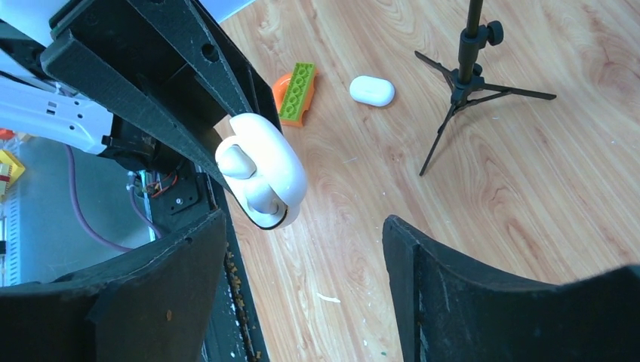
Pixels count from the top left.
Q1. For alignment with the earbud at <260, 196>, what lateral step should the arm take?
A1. left by 0.8 in

